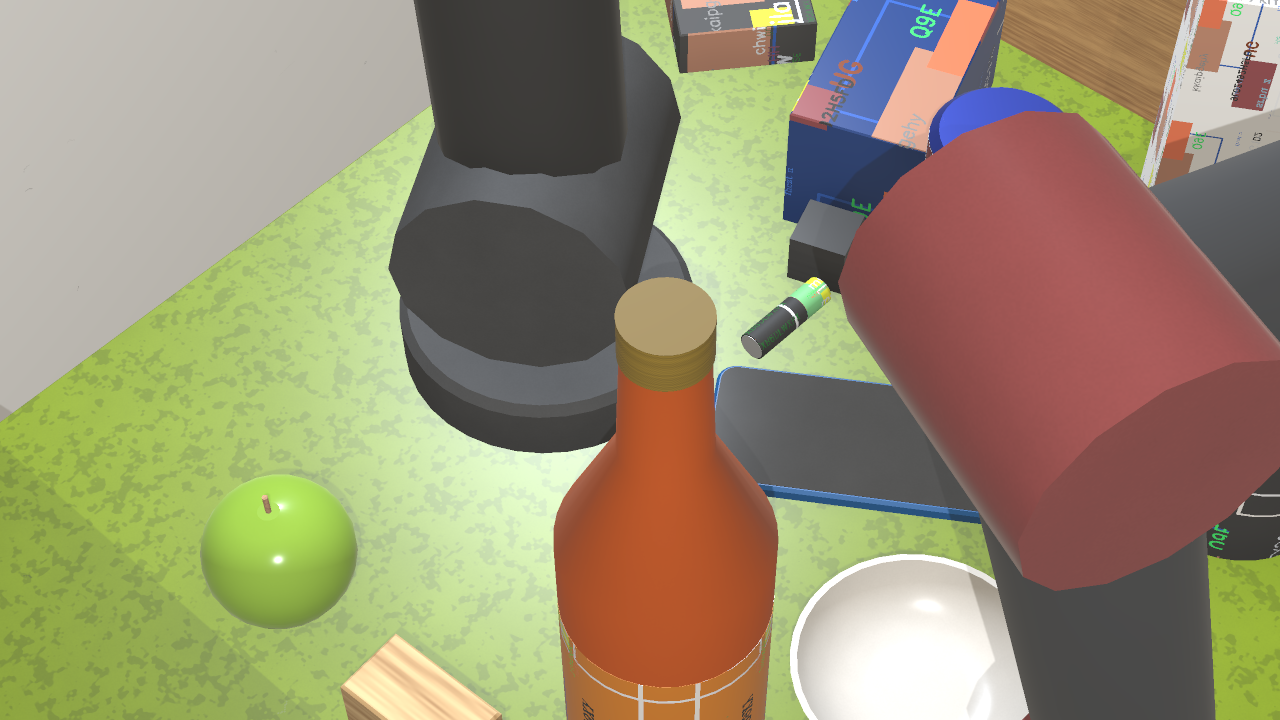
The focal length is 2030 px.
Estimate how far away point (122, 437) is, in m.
0.94
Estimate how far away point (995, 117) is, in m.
0.90
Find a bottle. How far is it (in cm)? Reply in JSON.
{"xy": [665, 537], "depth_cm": 64.4}
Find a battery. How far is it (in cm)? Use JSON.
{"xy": [786, 318], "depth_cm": 96.8}
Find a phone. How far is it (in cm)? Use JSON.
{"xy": [834, 444], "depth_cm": 92.8}
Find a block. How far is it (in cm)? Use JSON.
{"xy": [822, 243], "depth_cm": 97.8}
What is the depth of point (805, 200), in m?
1.01
